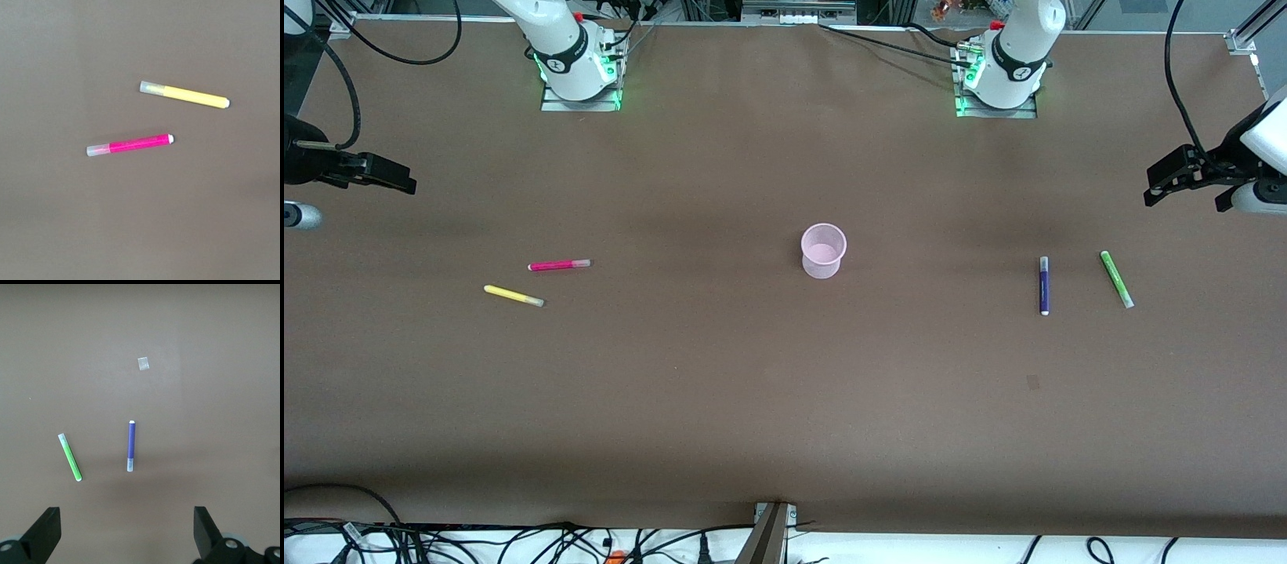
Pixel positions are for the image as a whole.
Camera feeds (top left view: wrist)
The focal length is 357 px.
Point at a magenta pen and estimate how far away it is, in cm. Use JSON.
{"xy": [130, 145], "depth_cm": 55.0}
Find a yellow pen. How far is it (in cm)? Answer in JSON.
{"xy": [183, 95], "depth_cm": 52.5}
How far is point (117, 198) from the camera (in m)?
0.580
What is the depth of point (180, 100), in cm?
53.0
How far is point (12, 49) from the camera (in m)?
0.501
